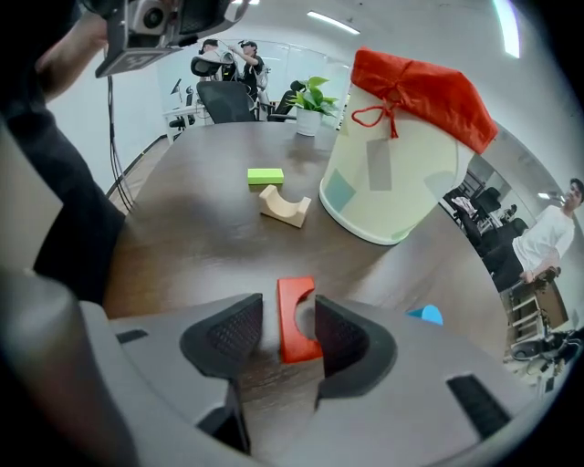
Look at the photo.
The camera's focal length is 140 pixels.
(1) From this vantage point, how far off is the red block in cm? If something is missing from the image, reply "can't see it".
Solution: 10.9
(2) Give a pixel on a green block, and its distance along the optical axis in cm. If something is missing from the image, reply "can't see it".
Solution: column 266, row 176, 22.2 centimeters
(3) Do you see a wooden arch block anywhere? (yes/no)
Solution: yes
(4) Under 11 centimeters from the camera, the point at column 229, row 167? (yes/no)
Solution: no
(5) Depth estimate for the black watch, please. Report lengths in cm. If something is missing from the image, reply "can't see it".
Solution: can't see it
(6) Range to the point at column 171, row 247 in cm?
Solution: 13.0
